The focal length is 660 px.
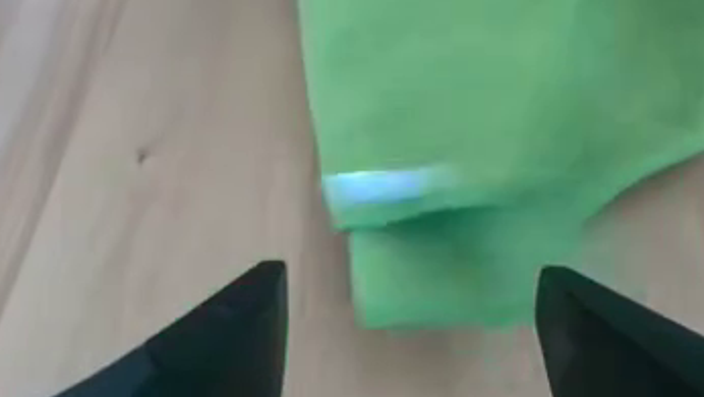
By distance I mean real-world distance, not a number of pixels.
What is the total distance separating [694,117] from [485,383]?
134 millimetres

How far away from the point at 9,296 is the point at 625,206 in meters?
0.22

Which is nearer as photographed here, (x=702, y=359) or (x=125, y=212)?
(x=702, y=359)

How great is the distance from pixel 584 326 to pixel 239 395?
1.81 inches

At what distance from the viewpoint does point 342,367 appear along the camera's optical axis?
20.5cm

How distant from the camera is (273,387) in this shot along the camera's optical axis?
10.3 centimetres

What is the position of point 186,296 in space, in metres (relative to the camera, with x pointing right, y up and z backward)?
(-0.055, -0.032, -0.218)

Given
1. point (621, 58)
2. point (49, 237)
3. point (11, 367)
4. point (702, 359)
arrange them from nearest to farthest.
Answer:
point (702, 359)
point (11, 367)
point (49, 237)
point (621, 58)

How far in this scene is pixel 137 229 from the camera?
23.3cm

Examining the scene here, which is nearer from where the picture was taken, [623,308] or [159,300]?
[623,308]

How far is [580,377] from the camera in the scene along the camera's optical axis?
0.295ft

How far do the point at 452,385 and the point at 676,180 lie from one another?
120 millimetres

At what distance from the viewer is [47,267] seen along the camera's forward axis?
223 mm

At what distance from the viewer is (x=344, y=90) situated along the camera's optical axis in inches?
8.73

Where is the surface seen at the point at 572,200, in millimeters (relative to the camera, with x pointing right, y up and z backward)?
(77, -1, -231)

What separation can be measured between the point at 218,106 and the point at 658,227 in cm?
17.2

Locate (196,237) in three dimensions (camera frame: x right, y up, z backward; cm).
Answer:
(-5.4, -1.3, -23.1)

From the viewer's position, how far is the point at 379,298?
0.18 meters

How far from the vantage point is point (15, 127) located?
0.26 m

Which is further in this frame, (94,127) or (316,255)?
(94,127)

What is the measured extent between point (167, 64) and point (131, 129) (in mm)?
37

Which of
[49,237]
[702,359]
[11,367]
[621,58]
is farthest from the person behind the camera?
[621,58]

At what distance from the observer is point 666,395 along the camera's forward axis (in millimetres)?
71
